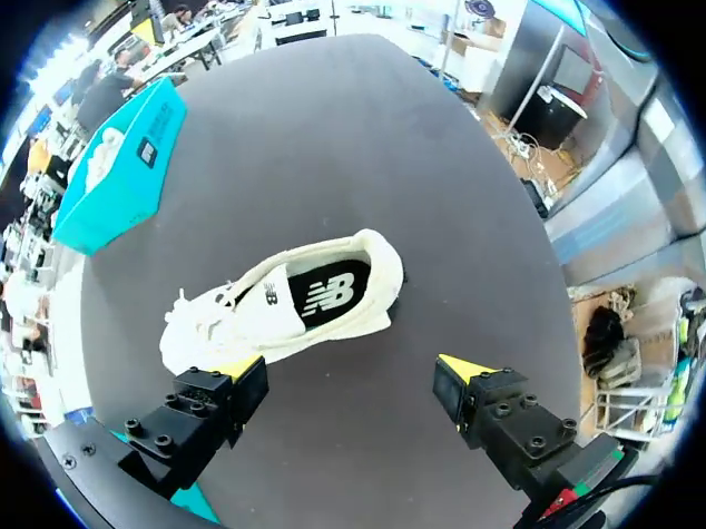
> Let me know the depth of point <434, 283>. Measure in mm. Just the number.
272
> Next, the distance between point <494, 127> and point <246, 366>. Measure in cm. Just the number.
211.0
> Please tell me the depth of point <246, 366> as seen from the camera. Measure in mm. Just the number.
84
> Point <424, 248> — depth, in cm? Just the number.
28.5
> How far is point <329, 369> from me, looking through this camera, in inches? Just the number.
9.6
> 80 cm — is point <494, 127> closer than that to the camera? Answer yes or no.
no
